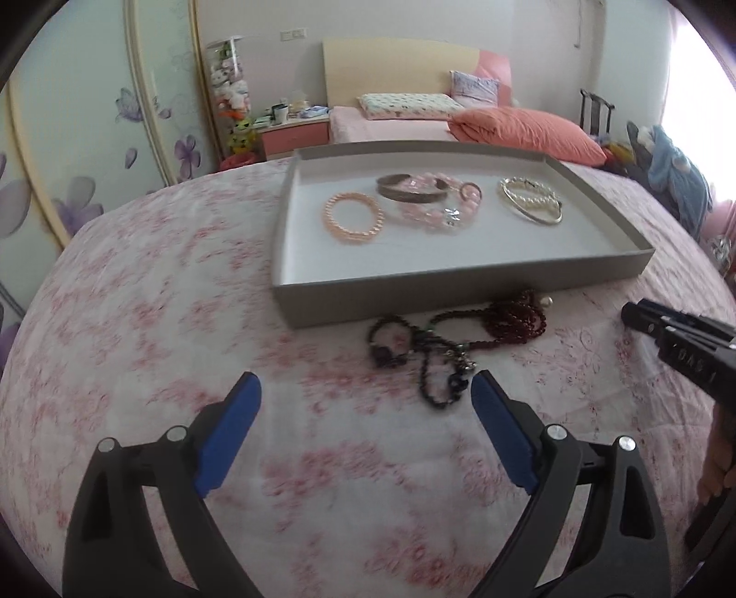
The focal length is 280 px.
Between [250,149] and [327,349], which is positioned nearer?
[327,349]

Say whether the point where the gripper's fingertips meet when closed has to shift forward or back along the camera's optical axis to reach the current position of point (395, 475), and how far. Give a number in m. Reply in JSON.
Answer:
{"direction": "back", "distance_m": 0.024}

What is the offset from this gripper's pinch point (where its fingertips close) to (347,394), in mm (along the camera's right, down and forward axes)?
(-9, 11, 2)

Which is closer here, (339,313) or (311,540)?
(311,540)

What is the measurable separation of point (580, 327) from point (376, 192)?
20.8 cm

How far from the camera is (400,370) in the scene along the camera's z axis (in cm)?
14.1

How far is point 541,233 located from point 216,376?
27.4cm

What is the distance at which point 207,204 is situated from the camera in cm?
26.7

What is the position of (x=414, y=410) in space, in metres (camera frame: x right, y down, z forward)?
(0.023, 0.052, 0.126)

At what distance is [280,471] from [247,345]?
7.4 centimetres

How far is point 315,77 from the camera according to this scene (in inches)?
60.77

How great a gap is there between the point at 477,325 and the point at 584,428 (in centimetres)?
9.2

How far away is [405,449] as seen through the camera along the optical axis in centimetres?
11.4

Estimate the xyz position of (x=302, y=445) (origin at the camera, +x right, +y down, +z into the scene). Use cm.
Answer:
(-3.0, 6.7, 11.6)

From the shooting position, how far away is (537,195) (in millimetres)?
253

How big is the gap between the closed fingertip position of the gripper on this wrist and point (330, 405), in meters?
0.024

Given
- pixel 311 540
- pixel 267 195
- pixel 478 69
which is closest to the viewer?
pixel 311 540

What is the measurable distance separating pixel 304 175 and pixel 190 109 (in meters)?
1.801

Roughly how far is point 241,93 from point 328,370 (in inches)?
81.55

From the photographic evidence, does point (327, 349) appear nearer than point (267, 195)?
Yes

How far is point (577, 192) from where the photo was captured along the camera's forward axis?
253mm

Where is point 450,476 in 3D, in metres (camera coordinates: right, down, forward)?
(0.037, 0.078, 0.104)

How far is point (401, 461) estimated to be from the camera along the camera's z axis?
110 millimetres

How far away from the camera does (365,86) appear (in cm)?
159.6

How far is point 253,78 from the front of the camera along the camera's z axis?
4.729 ft

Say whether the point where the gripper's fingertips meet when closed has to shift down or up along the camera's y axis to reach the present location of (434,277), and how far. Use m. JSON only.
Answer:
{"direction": "up", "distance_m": 0.046}

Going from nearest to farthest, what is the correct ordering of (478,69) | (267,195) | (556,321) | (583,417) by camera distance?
1. (583,417)
2. (556,321)
3. (267,195)
4. (478,69)
